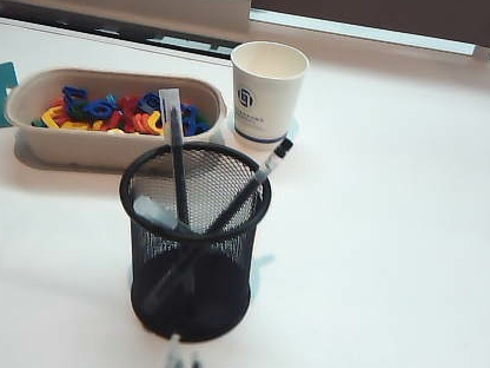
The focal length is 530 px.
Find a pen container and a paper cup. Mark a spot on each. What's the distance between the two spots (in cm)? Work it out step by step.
Pen container: pixel (190, 281), depth ≈ 31.7 cm
Paper cup: pixel (260, 104), depth ≈ 48.5 cm
Difference across the image ≈ 13.3 cm
Depth difference = 48.5 - 31.7 = 16.8 cm
Straight-line distance = sqrt(difference across the image^2 + depth difference^2) = sqrt(13.3^2 + 16.8^2) = 21.4 cm
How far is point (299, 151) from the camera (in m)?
0.53
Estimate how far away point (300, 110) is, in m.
0.59
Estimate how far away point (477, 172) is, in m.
0.52
